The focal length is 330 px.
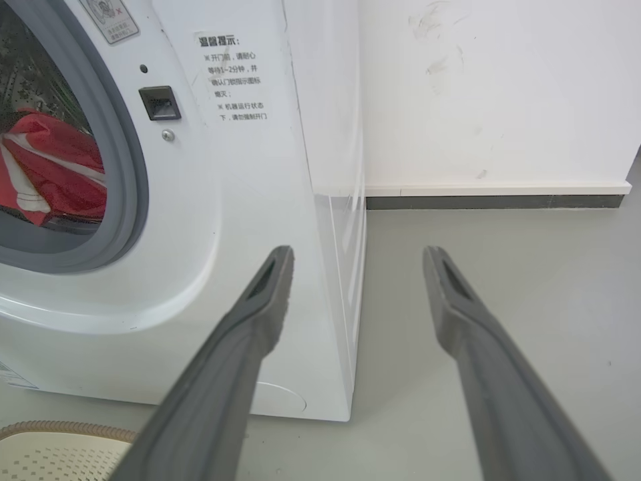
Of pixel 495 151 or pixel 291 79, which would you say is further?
pixel 495 151

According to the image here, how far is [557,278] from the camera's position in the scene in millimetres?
647

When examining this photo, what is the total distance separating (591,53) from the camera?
58.8 centimetres

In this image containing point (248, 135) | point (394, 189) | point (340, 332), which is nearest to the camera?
point (248, 135)

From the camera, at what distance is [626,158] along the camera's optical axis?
2.274 feet

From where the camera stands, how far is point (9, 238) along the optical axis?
37.7cm

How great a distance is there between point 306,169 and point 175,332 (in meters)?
0.26

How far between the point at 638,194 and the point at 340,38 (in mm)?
958

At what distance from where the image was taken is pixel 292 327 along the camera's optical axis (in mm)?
339

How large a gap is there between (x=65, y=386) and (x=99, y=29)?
0.57m

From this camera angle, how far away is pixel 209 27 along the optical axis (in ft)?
0.57

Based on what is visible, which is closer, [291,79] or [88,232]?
[291,79]

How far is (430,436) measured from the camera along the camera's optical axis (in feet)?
1.54

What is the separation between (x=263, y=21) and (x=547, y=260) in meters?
0.77

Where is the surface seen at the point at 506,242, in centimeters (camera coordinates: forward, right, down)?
(75.1, 44.7, 0.5)

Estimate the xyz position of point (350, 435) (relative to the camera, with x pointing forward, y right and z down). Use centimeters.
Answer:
(48.8, 4.5, 29.1)

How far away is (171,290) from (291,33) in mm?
279

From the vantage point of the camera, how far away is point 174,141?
0.24 metres

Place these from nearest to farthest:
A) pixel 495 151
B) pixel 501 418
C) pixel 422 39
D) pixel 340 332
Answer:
pixel 501 418 → pixel 340 332 → pixel 422 39 → pixel 495 151

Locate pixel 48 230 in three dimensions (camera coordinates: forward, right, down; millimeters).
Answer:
(407, -319, -12)

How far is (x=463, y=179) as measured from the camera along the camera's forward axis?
0.82 meters

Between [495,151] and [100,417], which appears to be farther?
[495,151]

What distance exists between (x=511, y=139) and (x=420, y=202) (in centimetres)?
26.8
